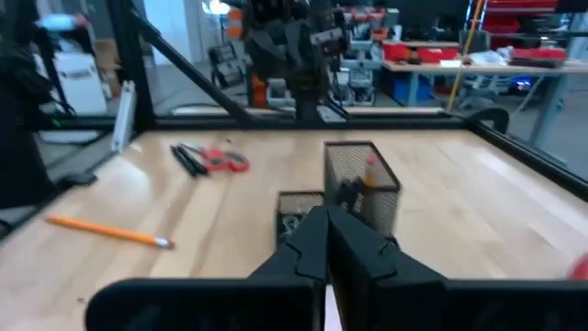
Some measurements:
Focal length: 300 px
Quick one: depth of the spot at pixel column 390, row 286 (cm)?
5.3

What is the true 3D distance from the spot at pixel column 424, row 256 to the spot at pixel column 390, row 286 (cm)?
28.7

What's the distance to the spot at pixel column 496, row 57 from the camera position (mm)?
2114

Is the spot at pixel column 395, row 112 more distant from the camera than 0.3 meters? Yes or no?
yes

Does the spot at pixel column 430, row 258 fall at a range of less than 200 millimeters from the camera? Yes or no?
no

